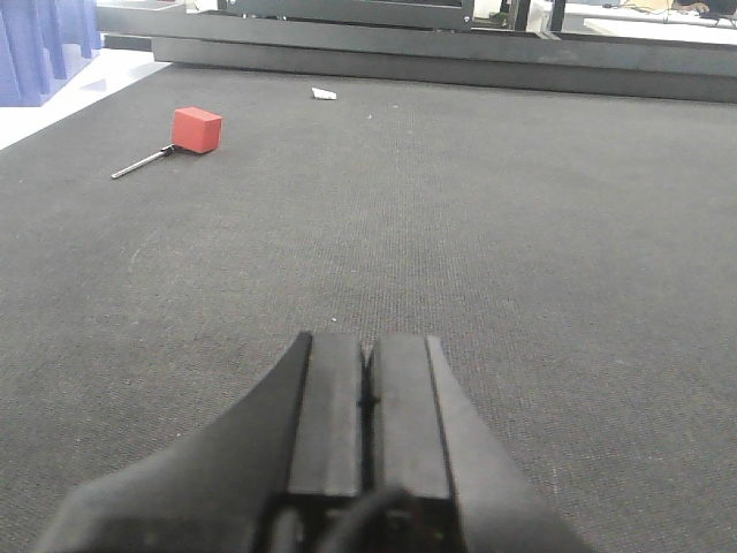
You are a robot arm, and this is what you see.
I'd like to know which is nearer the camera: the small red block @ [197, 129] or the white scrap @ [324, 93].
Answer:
the small red block
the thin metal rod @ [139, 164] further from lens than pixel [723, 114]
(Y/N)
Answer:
N
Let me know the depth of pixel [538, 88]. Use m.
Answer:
1.370 m
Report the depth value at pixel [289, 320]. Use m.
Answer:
0.322 m
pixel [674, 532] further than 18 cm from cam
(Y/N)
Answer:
Y
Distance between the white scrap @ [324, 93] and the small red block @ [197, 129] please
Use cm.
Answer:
39.3 cm
